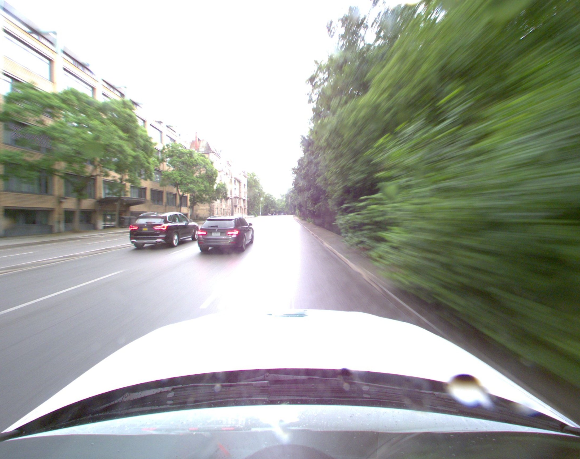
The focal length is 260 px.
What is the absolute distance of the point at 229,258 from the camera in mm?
8979

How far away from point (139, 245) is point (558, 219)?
38.7ft

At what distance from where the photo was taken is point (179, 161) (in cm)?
4430

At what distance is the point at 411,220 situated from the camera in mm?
3476

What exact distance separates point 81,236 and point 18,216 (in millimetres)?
9640

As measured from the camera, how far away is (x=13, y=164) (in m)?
19.2

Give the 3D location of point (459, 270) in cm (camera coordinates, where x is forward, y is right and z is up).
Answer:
(266, 170, -40)

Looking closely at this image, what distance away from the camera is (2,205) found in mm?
22127

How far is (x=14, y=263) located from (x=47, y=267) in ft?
7.14

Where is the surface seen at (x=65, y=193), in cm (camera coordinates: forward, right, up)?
(2923, -2637, 422)

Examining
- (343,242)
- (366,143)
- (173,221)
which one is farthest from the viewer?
(173,221)

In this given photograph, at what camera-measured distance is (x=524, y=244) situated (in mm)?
2397

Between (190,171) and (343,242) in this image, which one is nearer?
(343,242)

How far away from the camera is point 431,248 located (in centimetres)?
319

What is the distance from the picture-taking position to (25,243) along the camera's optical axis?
55.6 feet

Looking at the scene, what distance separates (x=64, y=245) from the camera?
47.3 feet

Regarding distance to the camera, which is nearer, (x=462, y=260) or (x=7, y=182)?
(x=462, y=260)

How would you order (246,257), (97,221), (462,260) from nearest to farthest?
(462,260), (246,257), (97,221)

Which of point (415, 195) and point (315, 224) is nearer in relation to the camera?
point (415, 195)

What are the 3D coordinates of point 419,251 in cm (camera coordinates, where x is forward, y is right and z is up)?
(345, 168, -28)

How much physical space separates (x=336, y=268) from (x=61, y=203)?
3407cm

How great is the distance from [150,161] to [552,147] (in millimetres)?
36640

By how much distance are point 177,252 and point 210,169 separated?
41.4 metres
